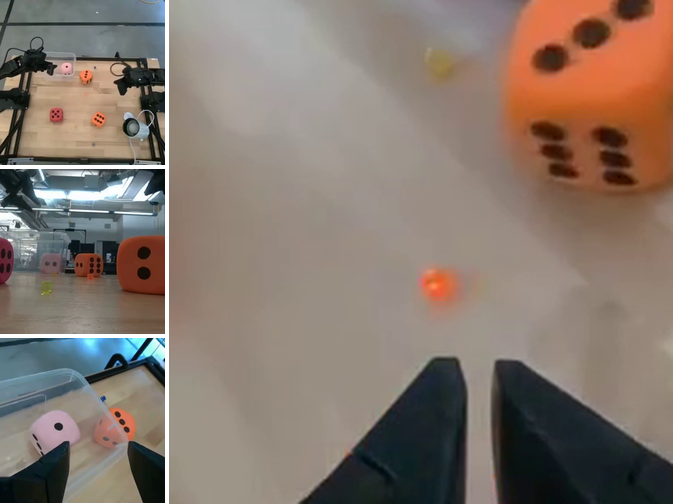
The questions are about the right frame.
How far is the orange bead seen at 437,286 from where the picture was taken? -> approximately 393 mm
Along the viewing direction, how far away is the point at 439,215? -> approximately 419 mm
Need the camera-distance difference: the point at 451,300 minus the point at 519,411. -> approximately 307 mm
